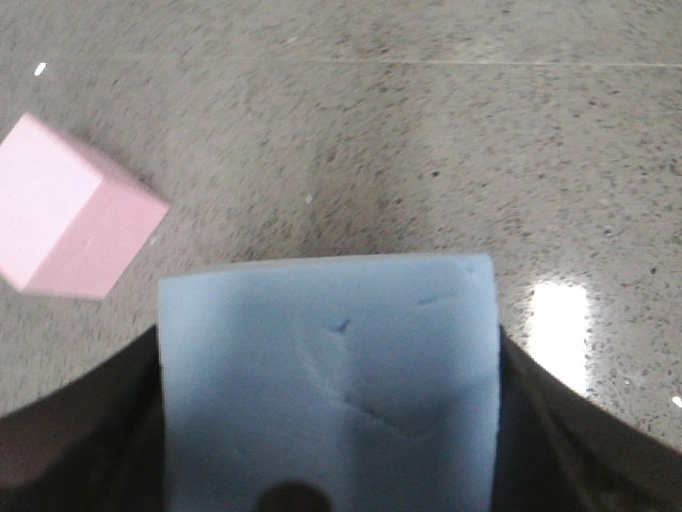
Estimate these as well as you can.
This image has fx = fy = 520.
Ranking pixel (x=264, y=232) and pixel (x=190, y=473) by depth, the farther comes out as pixel (x=264, y=232).
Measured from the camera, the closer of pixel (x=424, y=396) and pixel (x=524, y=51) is pixel (x=424, y=396).
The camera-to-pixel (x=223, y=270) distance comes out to 9.0 cm.
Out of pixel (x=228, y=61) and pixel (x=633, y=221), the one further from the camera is pixel (x=228, y=61).
